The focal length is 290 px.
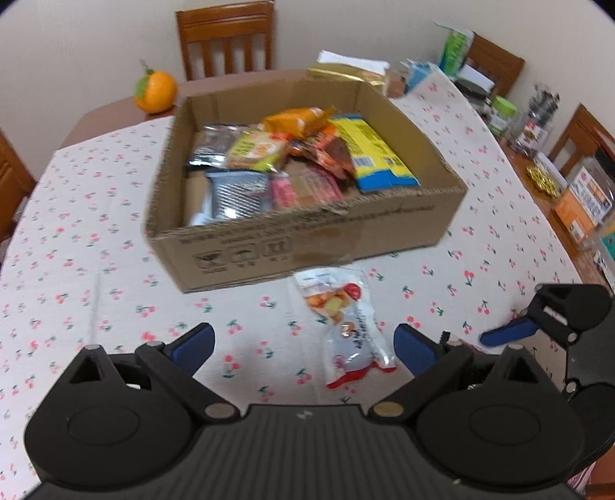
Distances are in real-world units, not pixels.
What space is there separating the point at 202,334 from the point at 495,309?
258mm

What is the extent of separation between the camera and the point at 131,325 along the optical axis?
0.209 m

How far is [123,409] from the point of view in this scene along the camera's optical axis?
52mm

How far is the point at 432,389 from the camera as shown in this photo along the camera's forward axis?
0.065 metres

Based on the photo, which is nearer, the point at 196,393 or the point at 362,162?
the point at 196,393

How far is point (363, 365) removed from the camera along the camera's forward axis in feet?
0.635

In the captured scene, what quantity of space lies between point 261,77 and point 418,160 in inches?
16.64

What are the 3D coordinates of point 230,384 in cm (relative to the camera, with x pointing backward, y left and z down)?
(-19.1, 5.4, 9.2)

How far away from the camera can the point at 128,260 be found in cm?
24.5

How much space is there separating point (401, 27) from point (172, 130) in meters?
1.316

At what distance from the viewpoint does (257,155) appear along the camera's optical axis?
266 mm

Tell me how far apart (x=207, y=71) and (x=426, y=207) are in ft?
3.700

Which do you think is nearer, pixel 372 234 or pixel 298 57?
pixel 372 234

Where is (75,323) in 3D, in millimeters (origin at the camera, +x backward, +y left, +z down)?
(-202, 218, 61)

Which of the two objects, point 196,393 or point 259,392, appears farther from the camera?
point 259,392

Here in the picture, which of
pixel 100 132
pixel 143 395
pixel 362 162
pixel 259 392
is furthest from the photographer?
pixel 100 132

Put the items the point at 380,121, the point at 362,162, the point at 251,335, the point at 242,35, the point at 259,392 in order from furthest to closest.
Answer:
the point at 242,35, the point at 380,121, the point at 362,162, the point at 251,335, the point at 259,392

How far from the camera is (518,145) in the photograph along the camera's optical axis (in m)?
0.407

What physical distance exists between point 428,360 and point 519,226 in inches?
12.70

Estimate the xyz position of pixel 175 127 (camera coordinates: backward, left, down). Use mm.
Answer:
(-259, 137, -140)

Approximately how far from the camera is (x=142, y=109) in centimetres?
39.3

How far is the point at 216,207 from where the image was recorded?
0.229 metres
